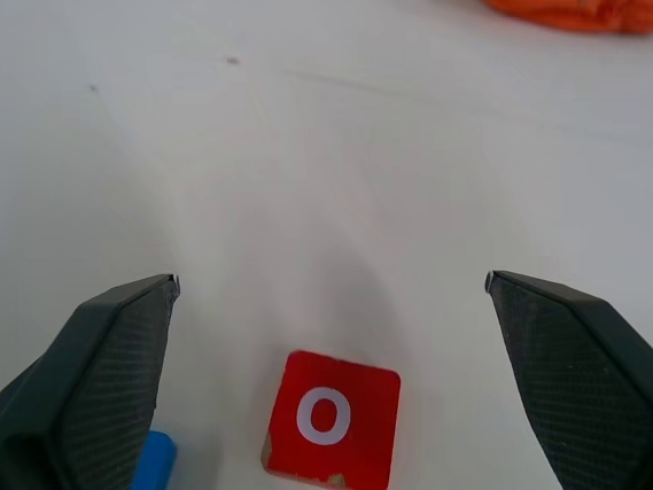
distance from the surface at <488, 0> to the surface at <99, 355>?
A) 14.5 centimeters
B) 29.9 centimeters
B) 29.9 centimeters
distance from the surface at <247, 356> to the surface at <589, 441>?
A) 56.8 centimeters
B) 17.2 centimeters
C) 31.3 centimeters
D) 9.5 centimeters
D) 9.5 centimeters
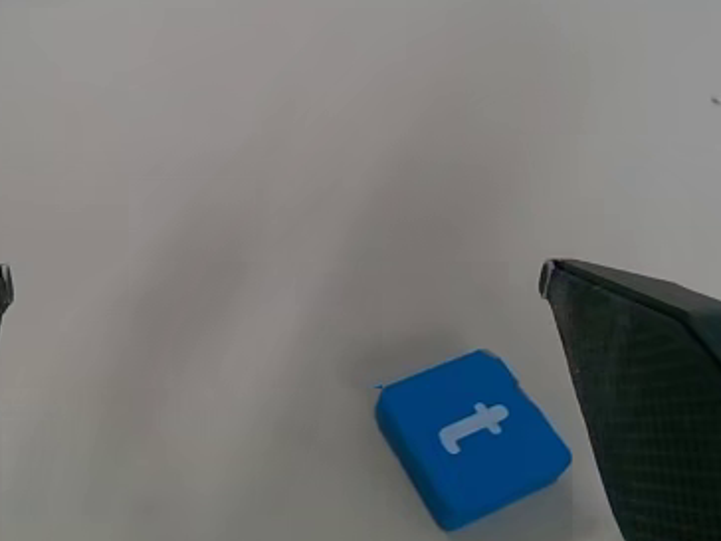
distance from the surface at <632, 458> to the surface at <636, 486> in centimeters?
0.3 centimeters
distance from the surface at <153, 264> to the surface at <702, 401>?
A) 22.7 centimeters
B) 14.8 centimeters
B) 14.8 centimeters
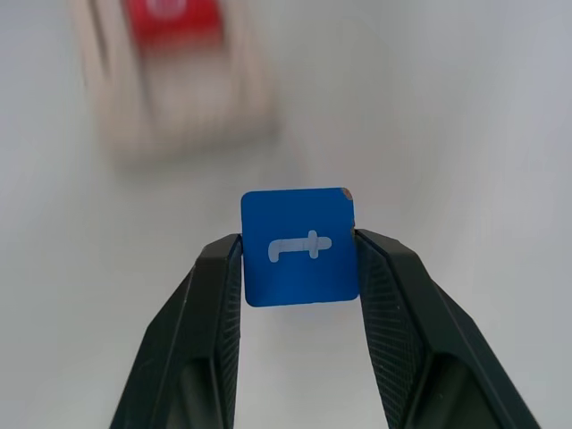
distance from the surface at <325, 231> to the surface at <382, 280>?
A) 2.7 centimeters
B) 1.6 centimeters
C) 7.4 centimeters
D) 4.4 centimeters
A) 2.7 centimeters
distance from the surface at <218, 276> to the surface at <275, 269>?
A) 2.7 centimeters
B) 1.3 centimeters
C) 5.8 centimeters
A) 2.7 centimeters
